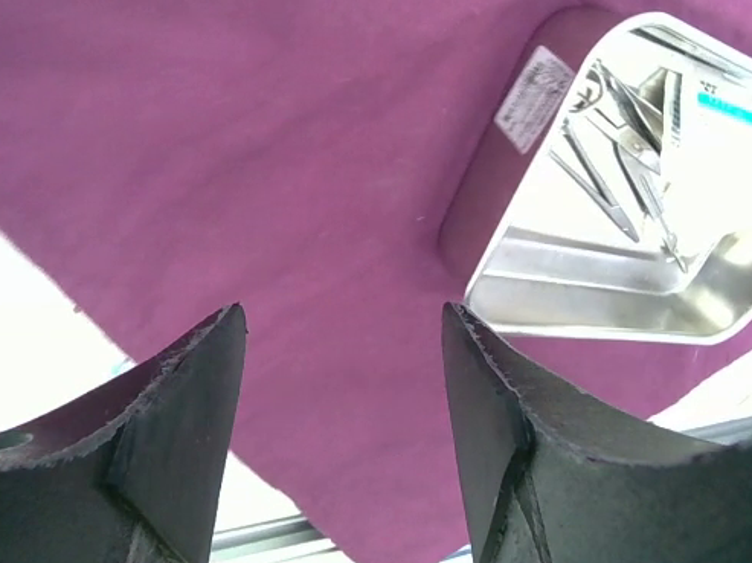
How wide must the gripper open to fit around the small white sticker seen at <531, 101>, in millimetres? ~39 millimetres
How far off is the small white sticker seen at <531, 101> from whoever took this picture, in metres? ~0.255 metres
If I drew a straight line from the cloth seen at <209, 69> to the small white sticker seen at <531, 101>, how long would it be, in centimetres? ~13.3 centimetres
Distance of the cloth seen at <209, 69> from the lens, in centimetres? ~21.8 centimetres
